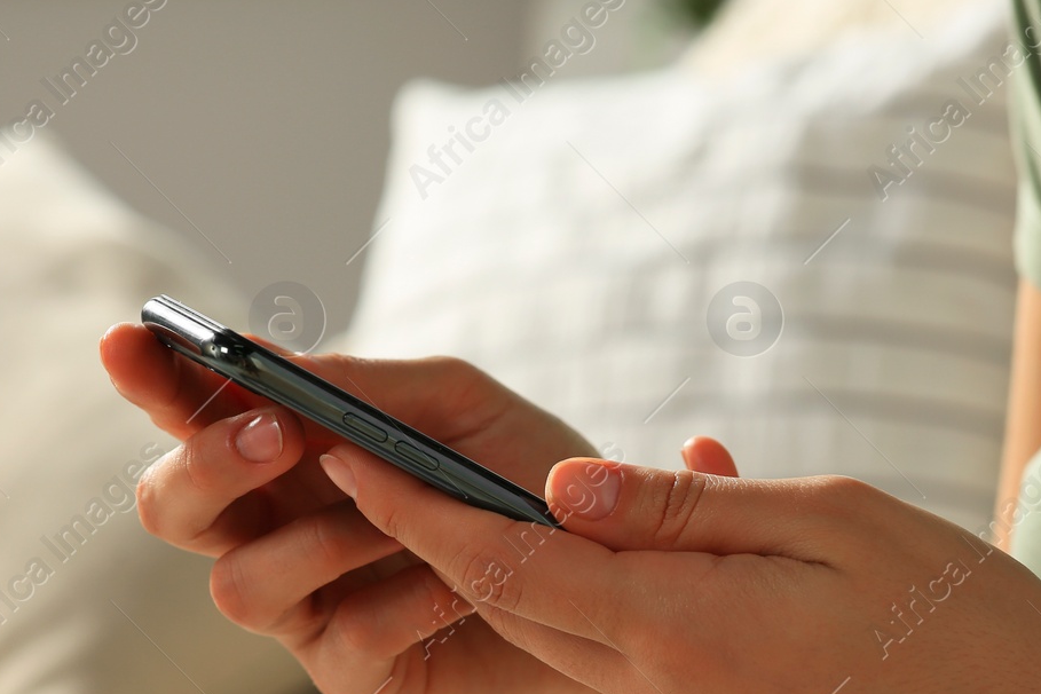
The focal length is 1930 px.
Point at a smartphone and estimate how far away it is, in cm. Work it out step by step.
Location: (336, 409)
Edge pixels: (141, 310), (556, 527)
Size in the image = √((556 - 141)² + (527 - 310)²) = 468 px
True size ≈ 13.0 cm
Distance = focal length × true size / size in the image = 1930 × 13.0 / 468 = 53.6 cm
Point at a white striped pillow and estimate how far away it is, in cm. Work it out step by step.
Location: (715, 210)
Edge pixels: (379, 221), (1011, 281)
Size in the image = √((1011 - 379)² + (281 - 221)²) = 635 px
True size ≈ 31.4 cm
Distance = focal length × true size / size in the image = 1930 × 31.4 / 635 = 95.4 cm
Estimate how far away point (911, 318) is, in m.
0.923
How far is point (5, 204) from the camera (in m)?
1.052
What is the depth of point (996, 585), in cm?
51.9
